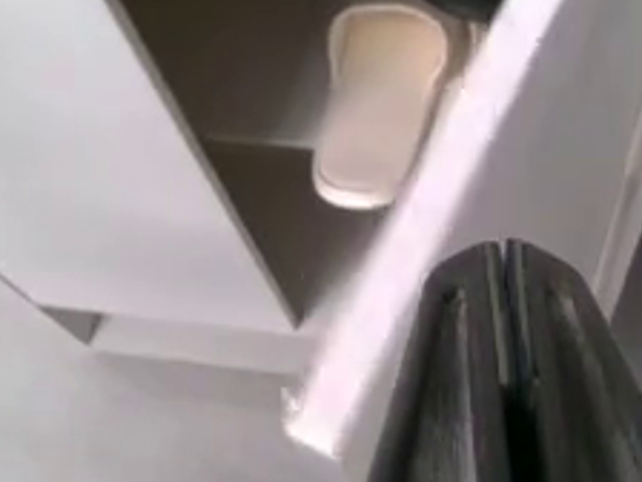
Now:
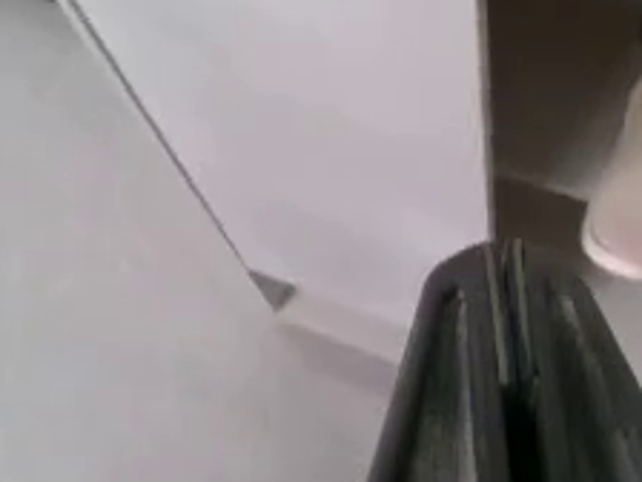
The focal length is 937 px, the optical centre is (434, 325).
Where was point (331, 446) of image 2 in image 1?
[170, 463]
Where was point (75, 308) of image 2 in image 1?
out of view
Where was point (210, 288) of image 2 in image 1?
[17, 340]
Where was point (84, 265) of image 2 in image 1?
out of view
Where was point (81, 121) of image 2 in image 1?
out of view
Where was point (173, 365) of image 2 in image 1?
out of view
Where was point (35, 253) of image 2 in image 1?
out of view
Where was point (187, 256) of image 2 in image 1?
out of view
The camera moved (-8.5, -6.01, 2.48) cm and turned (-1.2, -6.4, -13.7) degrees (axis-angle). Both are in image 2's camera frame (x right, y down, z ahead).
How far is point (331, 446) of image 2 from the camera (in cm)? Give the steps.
In image 1: (170, 463)
Lens distortion: small
Corrected for the turn = (170, 463) rotated by (1.2, 6.4, 13.7) degrees = (258, 388)
Disparity in x = 258 - 331 = -73 px
Pixels from centre = 258 - 434 = -176 px
Depth = (focal length × move right - pixels from centre × move ahead) / disparity = (937 × (-8.5) - (-176) × 2.48) / (-73) = (-7964.5 - (-436.48)) / (-73) = -7528.02 / (-73) = 103.1 cm
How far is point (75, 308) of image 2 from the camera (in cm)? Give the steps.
In image 1: out of view, so can't triangulate
Estimated depth ≈ 109.9 cm
